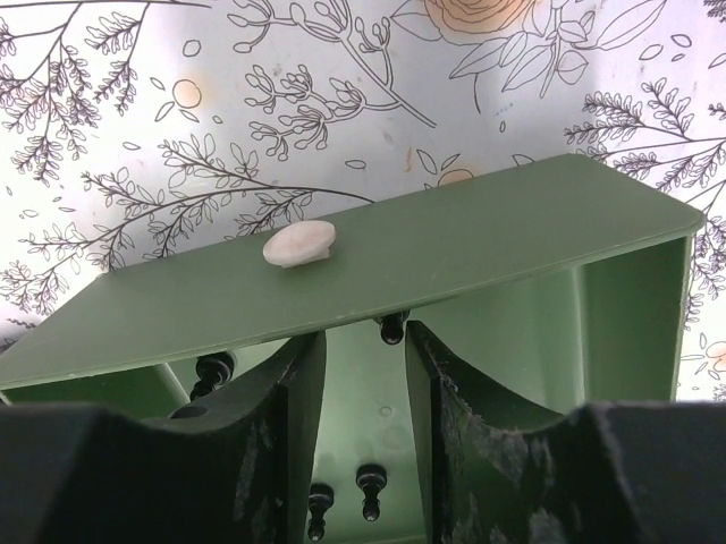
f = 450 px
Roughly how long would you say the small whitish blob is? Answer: 2.1 centimetres
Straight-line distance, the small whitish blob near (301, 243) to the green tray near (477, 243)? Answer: 4.5 centimetres
